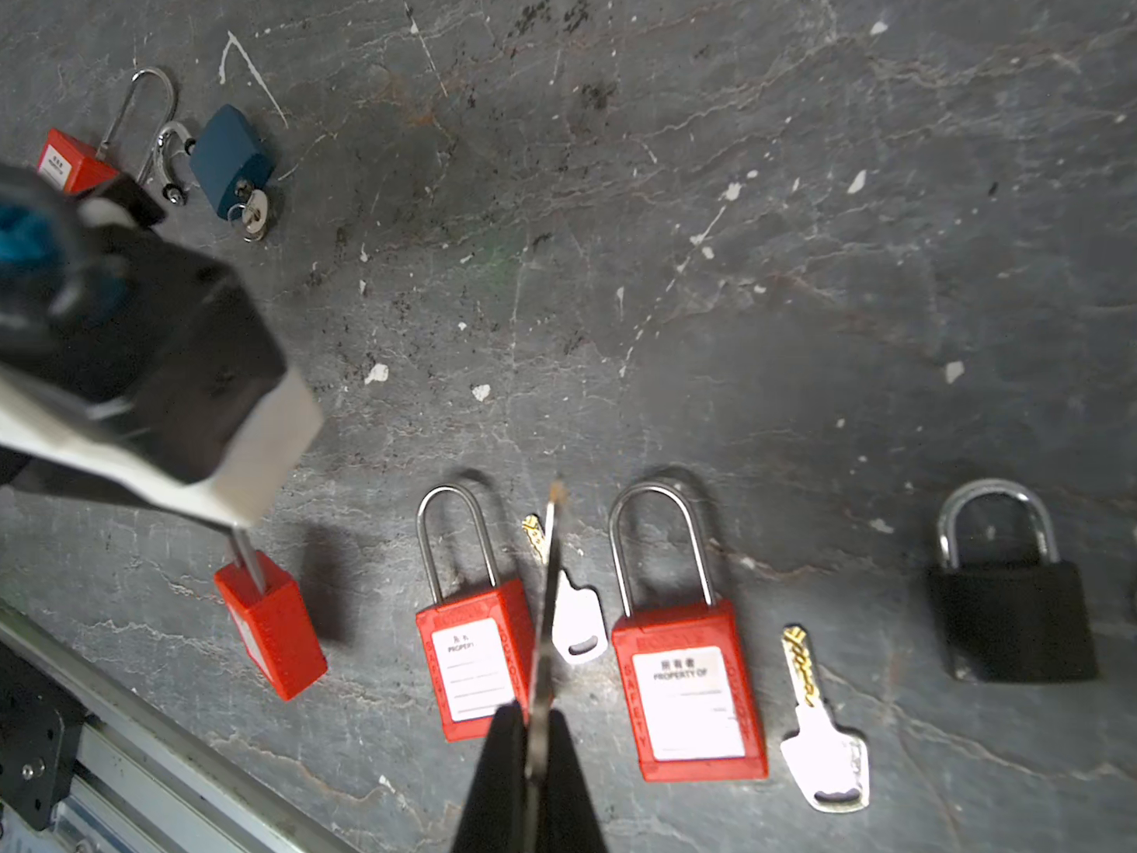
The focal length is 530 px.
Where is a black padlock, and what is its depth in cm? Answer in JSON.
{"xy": [1008, 610], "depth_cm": 14.0}
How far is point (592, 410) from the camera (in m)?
0.20
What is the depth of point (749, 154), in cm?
17.8
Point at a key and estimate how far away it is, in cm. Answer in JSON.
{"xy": [822, 752], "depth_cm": 16.4}
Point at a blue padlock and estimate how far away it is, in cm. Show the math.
Location: (231, 166)
Edges: (205, 127), (249, 193)
Apparent size = √((249 - 205)² + (193 - 127)²) = 79 px
Real size ≈ 3.7 cm
Depth = focal length · real size / apparent size = 530 · 3.7 / 79 = 24.8 cm
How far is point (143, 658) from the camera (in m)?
0.28
